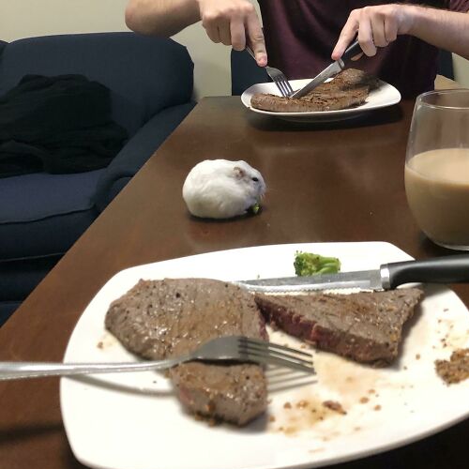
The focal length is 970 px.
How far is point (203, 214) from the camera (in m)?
0.86
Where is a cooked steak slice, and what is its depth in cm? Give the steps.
Position in the image: (345, 320)
Edge pixels: (263, 312), (401, 325)
Size in pixels = √((401 - 263)² + (325 - 312)²) = 139 px
Actual size ≈ 9.2 cm
Depth = focal length × actual size / size in pixels = 970 × 9.2 / 139 = 64.2 cm
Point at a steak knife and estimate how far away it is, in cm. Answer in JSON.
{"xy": [415, 274], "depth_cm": 67.2}
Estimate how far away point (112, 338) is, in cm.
63.6
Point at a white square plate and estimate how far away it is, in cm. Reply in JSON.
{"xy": [282, 433], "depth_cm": 55.4}
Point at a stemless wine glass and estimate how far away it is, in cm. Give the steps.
Position in the image: (464, 166)
Edge pixels: (462, 249), (464, 89)
Size in pixels = √((464 - 462)² + (249 - 89)²) = 160 px
Actual size ≈ 12.5 cm
Depth = focal length × actual size / size in pixels = 970 × 12.5 / 160 = 75.8 cm
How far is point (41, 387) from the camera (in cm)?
61.8
